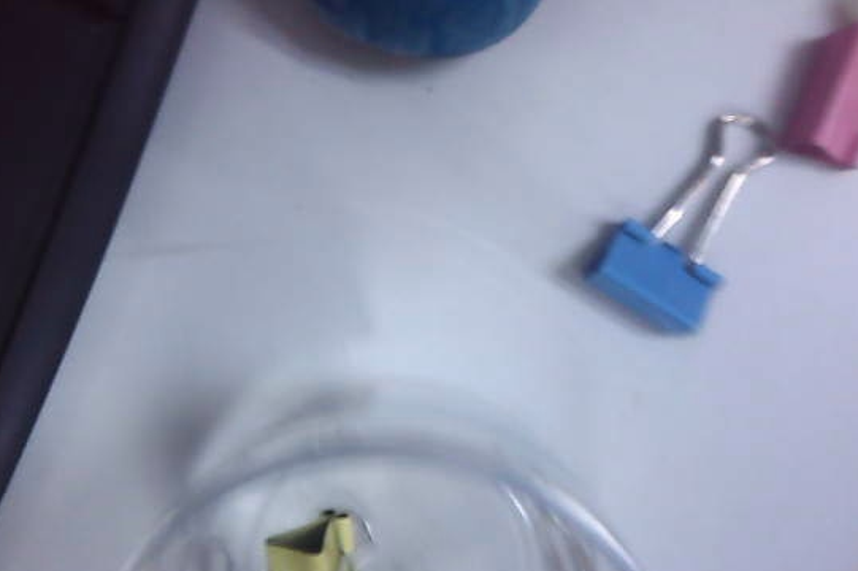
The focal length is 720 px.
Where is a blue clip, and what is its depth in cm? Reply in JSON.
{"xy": [663, 283], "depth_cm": 15.7}
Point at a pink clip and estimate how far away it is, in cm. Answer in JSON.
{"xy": [836, 108], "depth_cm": 14.9}
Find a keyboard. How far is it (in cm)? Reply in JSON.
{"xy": [11, 84], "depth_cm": 14.4}
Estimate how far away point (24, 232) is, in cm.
15.2
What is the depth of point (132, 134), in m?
0.157
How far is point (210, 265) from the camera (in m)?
0.170
